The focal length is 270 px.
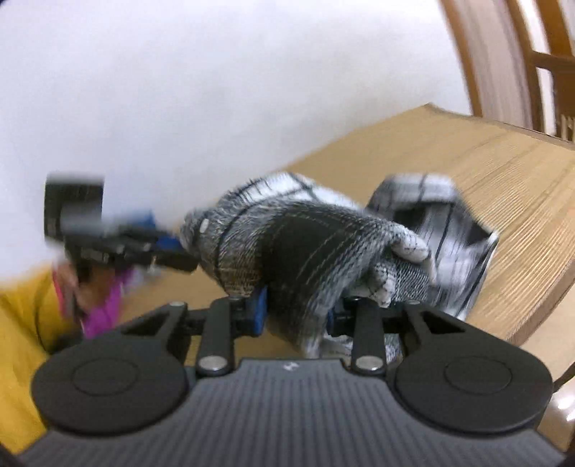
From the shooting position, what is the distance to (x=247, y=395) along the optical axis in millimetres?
51

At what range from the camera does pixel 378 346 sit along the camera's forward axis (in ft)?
0.229

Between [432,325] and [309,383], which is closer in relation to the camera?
[309,383]

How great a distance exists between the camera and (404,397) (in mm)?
47

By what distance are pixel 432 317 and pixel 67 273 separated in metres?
0.343

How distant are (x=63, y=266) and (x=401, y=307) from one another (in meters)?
0.333

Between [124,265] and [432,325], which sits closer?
[432,325]

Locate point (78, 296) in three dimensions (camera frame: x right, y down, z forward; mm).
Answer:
(-253, 61, 237)

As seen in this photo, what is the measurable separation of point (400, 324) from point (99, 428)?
0.099 m

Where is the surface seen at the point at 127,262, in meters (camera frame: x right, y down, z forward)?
(-0.153, 0.015, 0.213)

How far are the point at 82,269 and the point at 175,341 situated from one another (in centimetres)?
24.8

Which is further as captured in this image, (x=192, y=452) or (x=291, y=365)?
(x=291, y=365)

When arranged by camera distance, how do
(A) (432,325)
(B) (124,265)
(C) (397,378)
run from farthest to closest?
(B) (124,265) > (A) (432,325) > (C) (397,378)

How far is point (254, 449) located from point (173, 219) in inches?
31.08

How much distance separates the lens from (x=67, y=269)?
22.6 cm

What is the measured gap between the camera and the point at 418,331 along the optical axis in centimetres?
7.3

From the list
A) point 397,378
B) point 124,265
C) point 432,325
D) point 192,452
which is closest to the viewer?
point 192,452

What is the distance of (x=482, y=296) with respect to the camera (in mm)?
259

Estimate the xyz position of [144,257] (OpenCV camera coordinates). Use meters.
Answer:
(-0.137, 0.011, 0.219)

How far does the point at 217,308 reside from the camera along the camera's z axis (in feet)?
0.313

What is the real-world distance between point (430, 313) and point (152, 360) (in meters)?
0.090

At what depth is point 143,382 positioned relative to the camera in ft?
0.162

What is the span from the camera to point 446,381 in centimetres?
5.0
